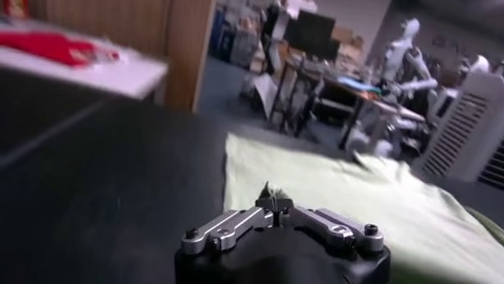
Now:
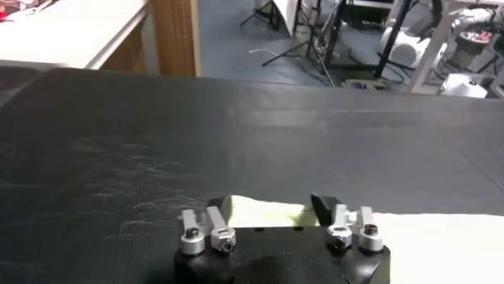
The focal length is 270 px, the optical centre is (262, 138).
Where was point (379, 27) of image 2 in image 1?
[341, 124]
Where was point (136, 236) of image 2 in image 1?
[173, 162]
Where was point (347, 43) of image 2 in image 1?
[312, 132]
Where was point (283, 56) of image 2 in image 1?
hidden
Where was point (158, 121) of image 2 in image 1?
[181, 128]
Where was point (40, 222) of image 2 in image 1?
[132, 149]
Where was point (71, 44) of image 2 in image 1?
[126, 86]
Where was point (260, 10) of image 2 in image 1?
[244, 94]
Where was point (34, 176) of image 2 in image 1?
[125, 134]
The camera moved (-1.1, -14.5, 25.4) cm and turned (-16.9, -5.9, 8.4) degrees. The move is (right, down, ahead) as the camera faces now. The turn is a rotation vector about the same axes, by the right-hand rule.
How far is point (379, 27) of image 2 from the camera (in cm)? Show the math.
Same point in image 1: (341, 124)
Lens distortion: small
With the camera's turn undone = (341, 124) rotated by (16.9, 5.9, -8.4) degrees = (370, 23)
Parallax in x = 370 − 379 = -9 px, too small to triangulate
Depth by eye ≈ 347.5 cm
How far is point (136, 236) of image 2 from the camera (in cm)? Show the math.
Same point in image 1: (173, 162)
Lens distortion: small
With the camera's turn undone = (173, 162) rotated by (16.9, 5.9, -8.4) degrees = (201, 93)
Parallax in y = 93 − 236 = -143 px
Pixels from centre = 93 − 138 = -45 px
Depth = (focal length × move down − pixels from centre × move ahead) / parallax = (270 × (-14.5) − (-45) × 25.4) / (-143) = (-3915 − (-1143)) / (-143) = -2772 / (-143) = 19.4 cm
